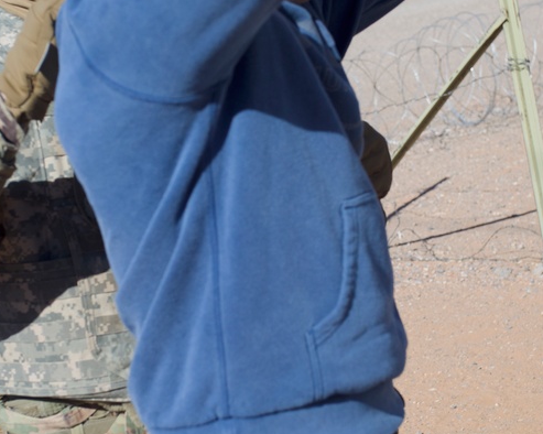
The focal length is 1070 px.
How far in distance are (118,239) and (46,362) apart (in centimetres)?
78

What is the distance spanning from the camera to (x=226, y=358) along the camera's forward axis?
4.62ft

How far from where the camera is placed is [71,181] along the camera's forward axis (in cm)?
208

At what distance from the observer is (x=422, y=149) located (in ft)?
34.8

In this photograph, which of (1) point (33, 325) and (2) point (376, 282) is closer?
(2) point (376, 282)

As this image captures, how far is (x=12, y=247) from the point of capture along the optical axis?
6.91 ft

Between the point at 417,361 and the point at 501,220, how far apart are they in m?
2.35

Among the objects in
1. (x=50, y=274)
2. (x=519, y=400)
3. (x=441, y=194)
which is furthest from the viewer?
(x=441, y=194)

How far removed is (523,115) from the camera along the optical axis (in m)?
6.15

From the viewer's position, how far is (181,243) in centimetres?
138

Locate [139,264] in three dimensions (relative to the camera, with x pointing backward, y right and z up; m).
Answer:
(-1.42, -0.17, -0.06)

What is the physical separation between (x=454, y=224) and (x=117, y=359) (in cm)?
595

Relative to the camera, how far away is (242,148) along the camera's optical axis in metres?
1.38

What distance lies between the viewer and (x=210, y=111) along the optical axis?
1.33 m

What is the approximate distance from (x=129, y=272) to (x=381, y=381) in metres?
0.38

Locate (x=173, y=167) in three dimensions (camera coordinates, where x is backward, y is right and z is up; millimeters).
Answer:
(-1354, -123, 62)

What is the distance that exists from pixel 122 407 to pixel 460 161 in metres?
7.94

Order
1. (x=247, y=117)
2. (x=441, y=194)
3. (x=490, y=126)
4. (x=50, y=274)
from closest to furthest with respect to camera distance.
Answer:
(x=247, y=117) → (x=50, y=274) → (x=441, y=194) → (x=490, y=126)

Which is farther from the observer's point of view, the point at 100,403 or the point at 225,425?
the point at 100,403

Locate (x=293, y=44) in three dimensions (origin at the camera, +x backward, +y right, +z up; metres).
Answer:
(-1.50, 0.03, 0.24)

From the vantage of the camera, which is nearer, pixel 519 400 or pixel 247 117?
pixel 247 117

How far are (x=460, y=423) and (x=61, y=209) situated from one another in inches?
122

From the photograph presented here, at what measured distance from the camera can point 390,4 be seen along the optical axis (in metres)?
2.30
